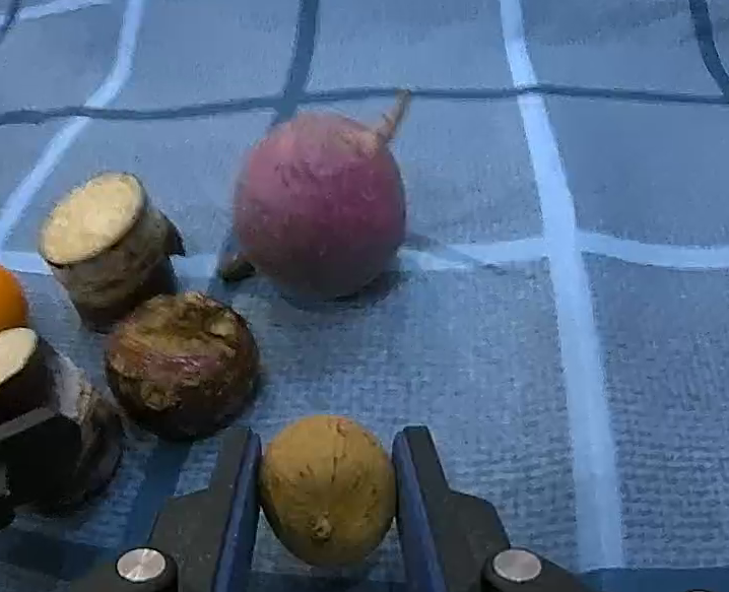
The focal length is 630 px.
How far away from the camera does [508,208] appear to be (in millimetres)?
197

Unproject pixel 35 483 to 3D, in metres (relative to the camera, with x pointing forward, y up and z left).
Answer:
(0.113, -0.040, 0.068)

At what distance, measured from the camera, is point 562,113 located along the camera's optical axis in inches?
9.30

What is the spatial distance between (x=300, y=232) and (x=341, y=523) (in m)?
0.076

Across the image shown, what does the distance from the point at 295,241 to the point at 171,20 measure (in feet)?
0.737

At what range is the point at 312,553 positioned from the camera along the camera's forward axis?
106mm

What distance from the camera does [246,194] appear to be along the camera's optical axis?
0.528 ft

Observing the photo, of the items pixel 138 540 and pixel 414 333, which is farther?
pixel 414 333

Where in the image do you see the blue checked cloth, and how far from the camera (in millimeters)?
[670, 358], 150 millimeters

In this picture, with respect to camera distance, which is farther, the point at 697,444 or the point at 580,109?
the point at 580,109

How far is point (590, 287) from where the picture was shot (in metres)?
0.166

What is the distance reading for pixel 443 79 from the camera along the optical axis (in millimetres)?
267

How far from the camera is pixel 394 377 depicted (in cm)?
16.0

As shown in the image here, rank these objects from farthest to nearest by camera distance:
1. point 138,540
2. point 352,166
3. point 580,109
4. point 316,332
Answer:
point 580,109 > point 316,332 > point 352,166 > point 138,540

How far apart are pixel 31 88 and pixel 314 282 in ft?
0.804

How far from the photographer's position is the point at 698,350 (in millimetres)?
152

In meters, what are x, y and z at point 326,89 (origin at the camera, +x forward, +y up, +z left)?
(0.269, 0.092, 0.016)

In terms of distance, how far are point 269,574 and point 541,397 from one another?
2.98 inches

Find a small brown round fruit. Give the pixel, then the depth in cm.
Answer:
(327, 490), 10.4 cm
